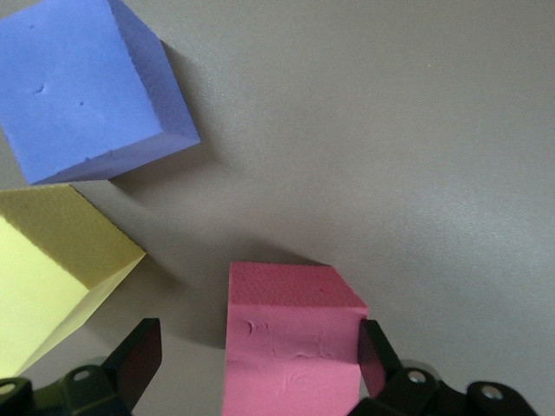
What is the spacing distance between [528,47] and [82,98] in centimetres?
22.2

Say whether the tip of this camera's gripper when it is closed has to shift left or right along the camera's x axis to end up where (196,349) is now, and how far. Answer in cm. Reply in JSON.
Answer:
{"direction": "left", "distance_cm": 4.1}

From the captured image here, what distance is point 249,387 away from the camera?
141 mm

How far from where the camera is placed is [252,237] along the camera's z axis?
0.644 feet

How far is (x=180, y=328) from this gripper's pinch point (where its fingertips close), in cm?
6.5

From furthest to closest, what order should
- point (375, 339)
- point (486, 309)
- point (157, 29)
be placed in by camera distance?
point (486, 309)
point (157, 29)
point (375, 339)

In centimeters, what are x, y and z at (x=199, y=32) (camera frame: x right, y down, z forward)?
(-4.3, -9.7, 18.0)

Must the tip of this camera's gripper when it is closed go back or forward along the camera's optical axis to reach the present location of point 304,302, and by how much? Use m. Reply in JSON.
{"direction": "back", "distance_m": 0.020}

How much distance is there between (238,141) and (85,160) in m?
0.080

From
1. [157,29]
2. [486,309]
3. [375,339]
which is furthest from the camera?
[486,309]

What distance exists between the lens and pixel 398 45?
0.595 ft

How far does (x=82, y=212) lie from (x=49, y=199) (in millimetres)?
17

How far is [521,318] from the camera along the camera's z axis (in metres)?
0.204

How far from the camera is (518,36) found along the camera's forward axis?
7.12 inches

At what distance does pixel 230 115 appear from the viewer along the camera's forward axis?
0.186 metres

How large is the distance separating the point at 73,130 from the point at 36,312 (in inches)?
3.04

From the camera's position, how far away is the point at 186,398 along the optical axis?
21.1 centimetres

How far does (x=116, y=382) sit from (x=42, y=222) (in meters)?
0.081

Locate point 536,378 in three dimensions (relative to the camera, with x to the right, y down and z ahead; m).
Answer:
(0.160, 0.104, 0.209)

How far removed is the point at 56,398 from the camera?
99 mm

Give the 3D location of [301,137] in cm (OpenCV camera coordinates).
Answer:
(1.2, -4.2, 18.8)

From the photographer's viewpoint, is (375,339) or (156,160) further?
(156,160)

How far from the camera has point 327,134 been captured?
188 mm

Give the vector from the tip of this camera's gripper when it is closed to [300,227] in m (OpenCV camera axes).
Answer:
(0.022, -0.053, 0.031)

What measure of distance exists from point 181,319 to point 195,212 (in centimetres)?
6.6

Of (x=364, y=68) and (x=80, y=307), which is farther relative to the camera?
(x=364, y=68)
